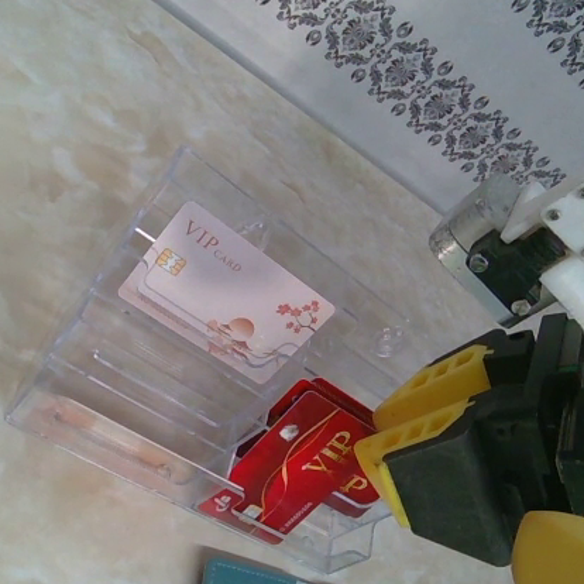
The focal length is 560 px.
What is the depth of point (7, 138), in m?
0.302
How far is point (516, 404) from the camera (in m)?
0.181
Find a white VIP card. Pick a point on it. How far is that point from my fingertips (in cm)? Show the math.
Where the fingertips would meet: at (238, 537), depth ≈ 9.4 cm
White VIP card: at (203, 281), depth ≈ 24.5 cm
Ahead = object depth - fingertip depth = 24.5 - 9.4 = 15.1 cm
Right of the fingertips ≈ -1.4 cm
Down from the fingertips ≈ -5.8 cm
Distance = sqrt(ahead^2 + right^2 + down^2) = sqrt(15.1^2 + (-1.4)^2 + (-5.8)^2) = 16.2 cm
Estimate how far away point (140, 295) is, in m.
0.247
